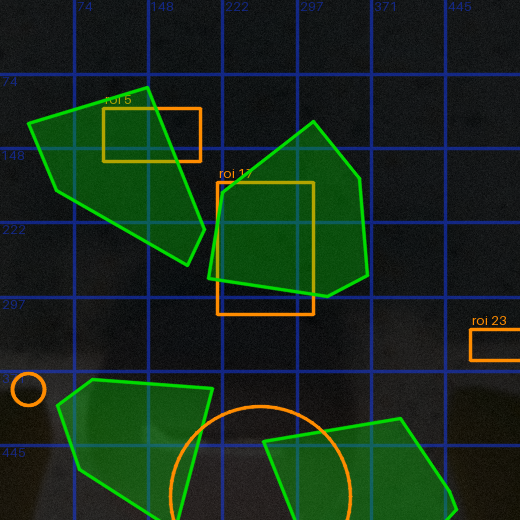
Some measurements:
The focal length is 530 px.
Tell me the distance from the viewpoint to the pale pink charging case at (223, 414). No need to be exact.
9 cm

